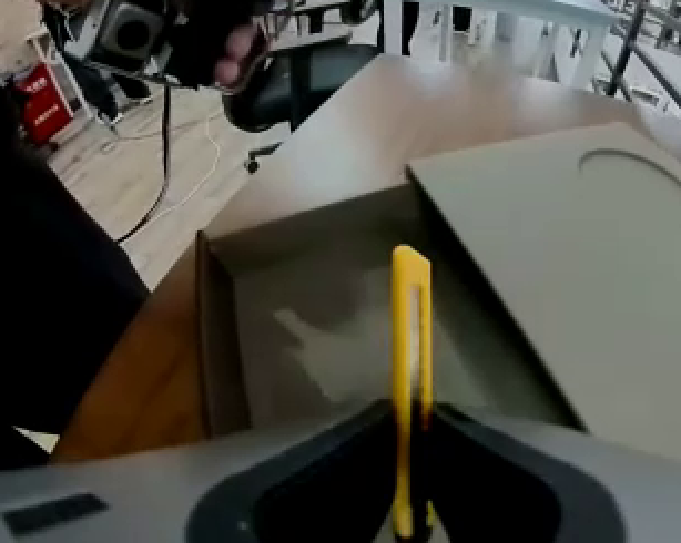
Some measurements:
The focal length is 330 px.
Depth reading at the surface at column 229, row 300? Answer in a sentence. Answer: The surface at column 229, row 300 is at a depth of 17.4cm.
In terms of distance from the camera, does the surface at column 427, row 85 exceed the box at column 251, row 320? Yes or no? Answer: yes
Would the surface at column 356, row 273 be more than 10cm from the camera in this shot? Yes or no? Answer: yes
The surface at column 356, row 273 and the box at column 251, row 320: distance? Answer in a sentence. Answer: The Euclidean distance from the surface at column 356, row 273 to the box at column 251, row 320 measures 5.8cm.
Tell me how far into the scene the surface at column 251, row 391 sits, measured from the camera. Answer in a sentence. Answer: From where the picture was taken, the surface at column 251, row 391 is about 15.2cm away.
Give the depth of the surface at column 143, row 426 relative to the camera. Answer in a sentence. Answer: The surface at column 143, row 426 appears at a camera distance of 15.1cm.
